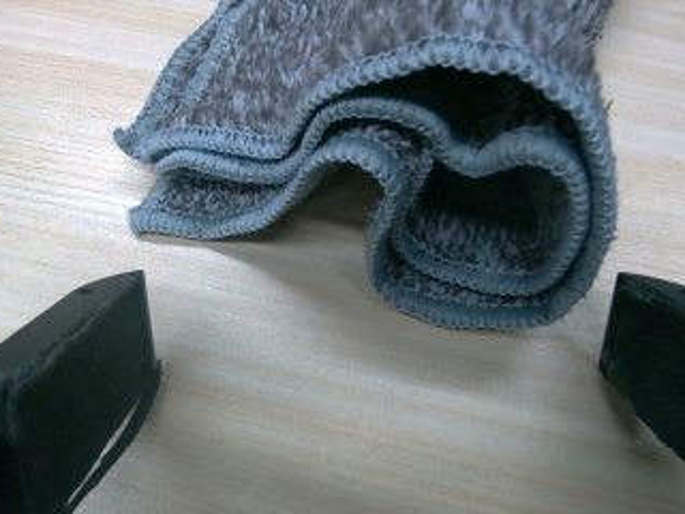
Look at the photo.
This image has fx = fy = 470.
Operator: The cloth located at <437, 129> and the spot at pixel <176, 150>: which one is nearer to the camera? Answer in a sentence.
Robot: That's the cloth located at <437, 129>.
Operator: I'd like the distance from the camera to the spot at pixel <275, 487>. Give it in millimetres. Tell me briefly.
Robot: Close to 86 mm.
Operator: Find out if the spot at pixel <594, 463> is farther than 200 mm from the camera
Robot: no
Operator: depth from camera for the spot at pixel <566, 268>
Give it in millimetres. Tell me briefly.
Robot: Estimated at 84 mm.
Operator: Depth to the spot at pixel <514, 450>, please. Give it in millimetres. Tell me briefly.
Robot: Estimated at 89 mm.
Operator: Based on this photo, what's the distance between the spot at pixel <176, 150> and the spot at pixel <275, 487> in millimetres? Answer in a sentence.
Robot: I'd say 73 mm.
